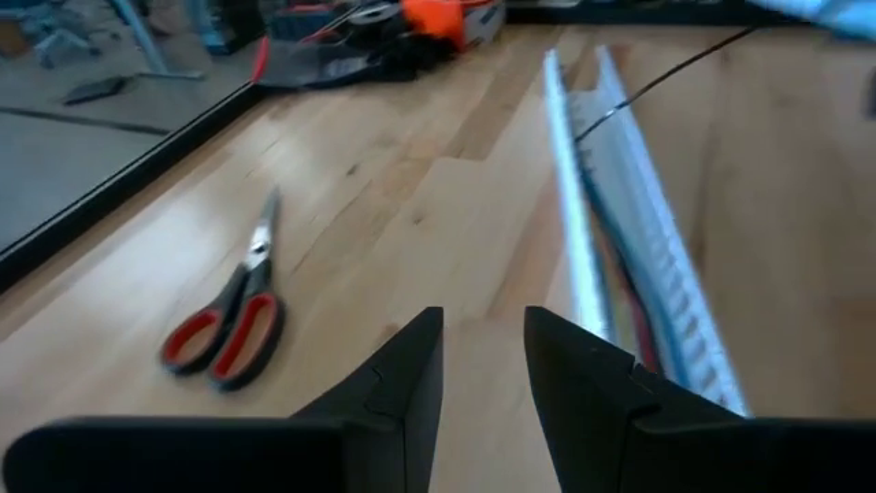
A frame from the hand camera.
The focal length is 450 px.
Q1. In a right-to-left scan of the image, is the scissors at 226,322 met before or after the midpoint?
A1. after

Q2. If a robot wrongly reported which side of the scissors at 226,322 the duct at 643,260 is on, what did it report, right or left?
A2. left

